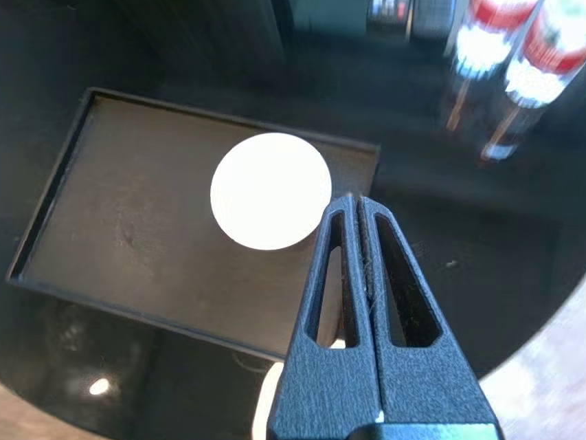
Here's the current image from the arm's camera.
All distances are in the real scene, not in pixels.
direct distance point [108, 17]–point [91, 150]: 20.8 cm.
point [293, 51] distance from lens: 56.8 cm.
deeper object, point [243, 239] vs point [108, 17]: Point [108, 17].
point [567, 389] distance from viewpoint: 76.7 cm.
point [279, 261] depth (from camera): 47.4 cm.
